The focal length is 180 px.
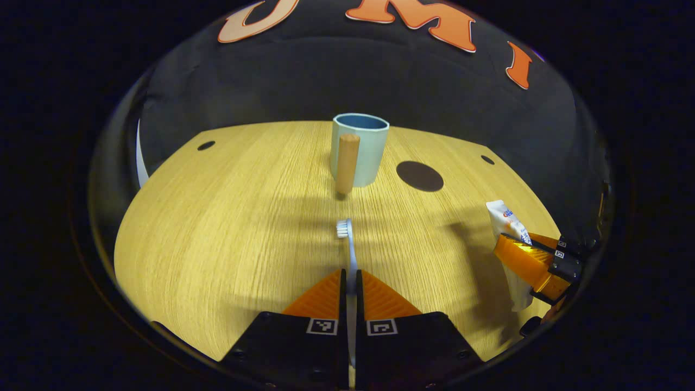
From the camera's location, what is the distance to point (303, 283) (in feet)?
0.522

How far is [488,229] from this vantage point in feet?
0.739

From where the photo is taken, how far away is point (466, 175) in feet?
1.113

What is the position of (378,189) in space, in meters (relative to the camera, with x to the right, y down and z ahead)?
(0.049, -0.017, 0.270)

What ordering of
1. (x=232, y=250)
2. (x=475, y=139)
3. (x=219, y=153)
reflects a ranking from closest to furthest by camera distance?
(x=232, y=250)
(x=219, y=153)
(x=475, y=139)

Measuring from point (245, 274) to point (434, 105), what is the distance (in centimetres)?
59.9

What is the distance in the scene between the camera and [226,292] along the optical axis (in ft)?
0.436

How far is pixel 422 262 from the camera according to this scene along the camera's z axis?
0.186 meters

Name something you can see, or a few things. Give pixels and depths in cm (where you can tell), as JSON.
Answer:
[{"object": "toothbrush", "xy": [353, 259]}, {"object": "cup", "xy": [364, 150], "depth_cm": 21.8}, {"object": "toothpaste", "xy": [505, 217]}]

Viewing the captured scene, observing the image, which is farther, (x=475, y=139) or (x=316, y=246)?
(x=475, y=139)

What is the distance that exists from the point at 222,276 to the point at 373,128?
0.314 m

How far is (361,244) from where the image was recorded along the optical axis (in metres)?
0.200

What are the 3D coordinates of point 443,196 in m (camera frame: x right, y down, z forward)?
(0.171, -0.004, 0.275)

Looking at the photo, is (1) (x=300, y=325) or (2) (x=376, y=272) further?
(2) (x=376, y=272)

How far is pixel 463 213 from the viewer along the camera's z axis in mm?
251

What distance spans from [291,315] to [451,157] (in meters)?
0.486

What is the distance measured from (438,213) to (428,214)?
2.2 cm

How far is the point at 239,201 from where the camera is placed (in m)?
0.234
